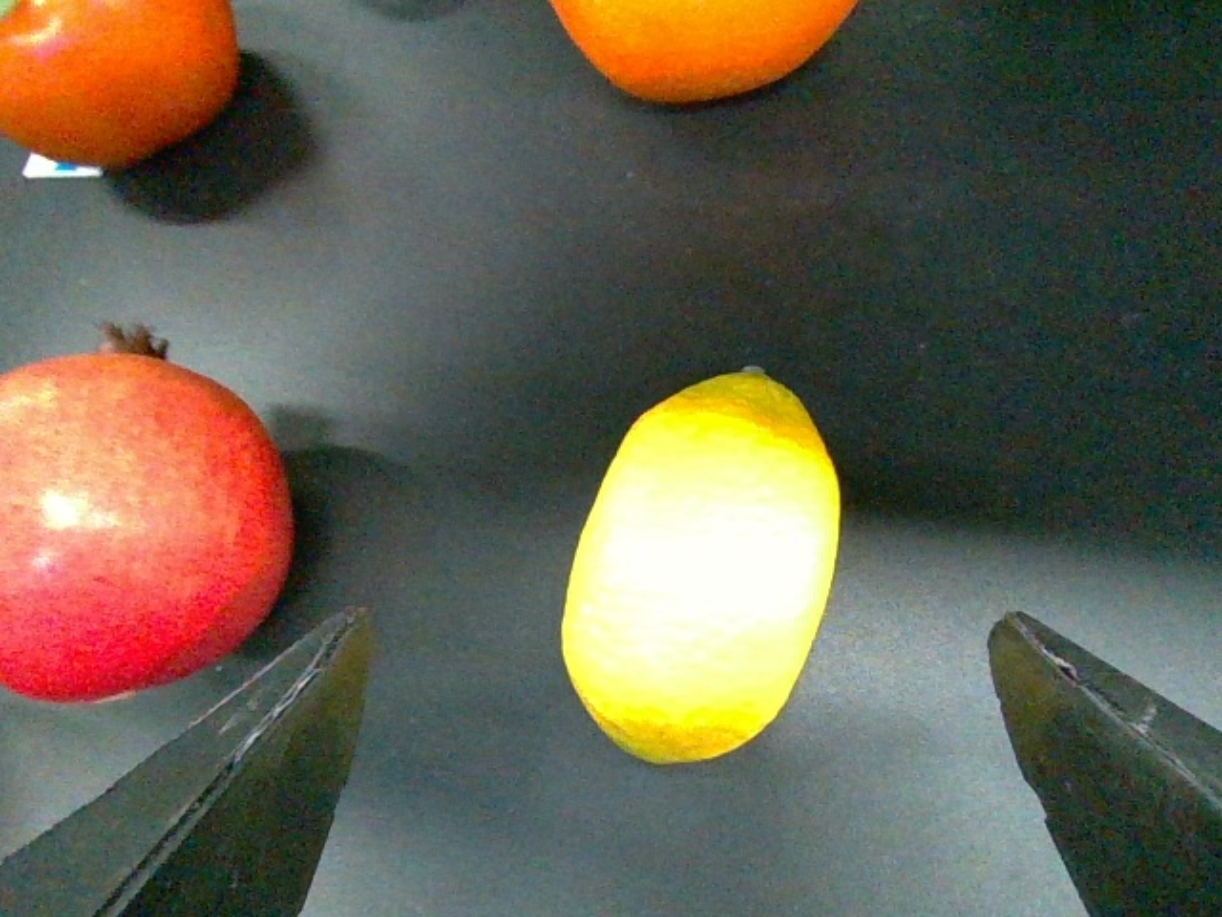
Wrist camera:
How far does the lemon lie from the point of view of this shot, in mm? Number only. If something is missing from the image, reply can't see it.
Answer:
134
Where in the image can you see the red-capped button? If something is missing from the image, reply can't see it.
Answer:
can't see it
